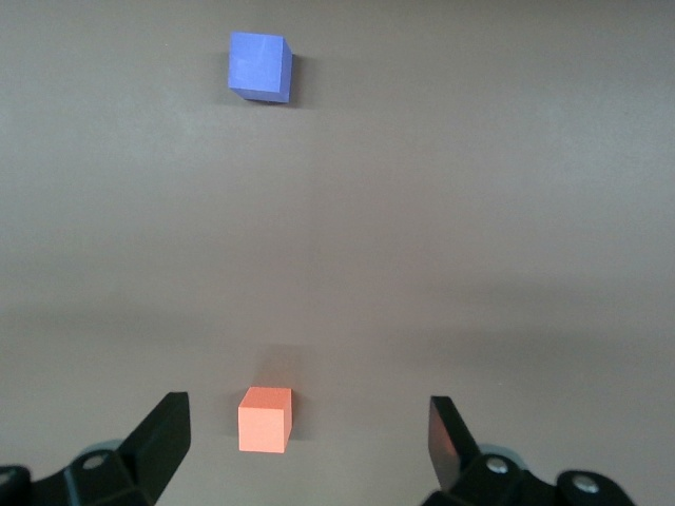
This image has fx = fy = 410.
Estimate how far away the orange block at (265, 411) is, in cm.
53.0
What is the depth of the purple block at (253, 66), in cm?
48.3
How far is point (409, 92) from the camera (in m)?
0.510
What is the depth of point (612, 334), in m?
0.550
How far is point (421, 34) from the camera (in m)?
0.498
